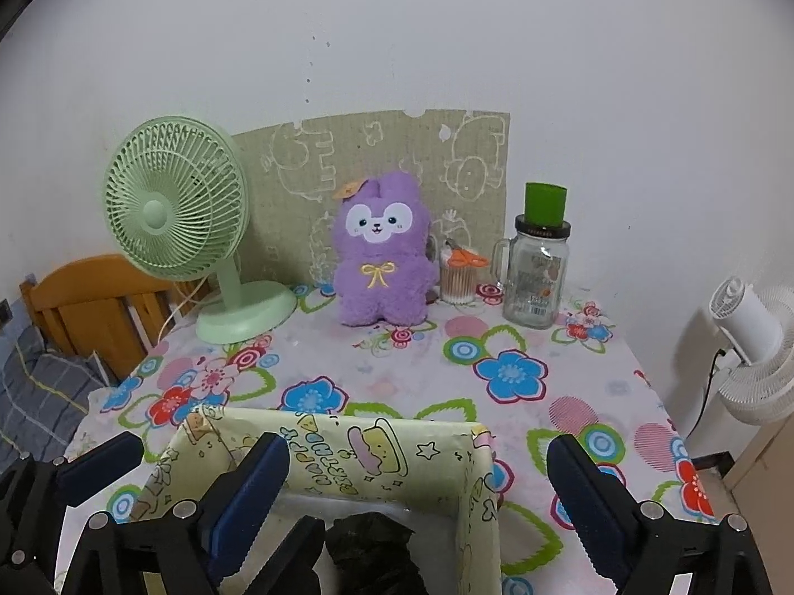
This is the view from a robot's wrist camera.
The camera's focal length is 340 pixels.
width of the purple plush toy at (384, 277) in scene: 12.1cm.
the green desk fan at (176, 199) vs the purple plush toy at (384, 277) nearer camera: The green desk fan.
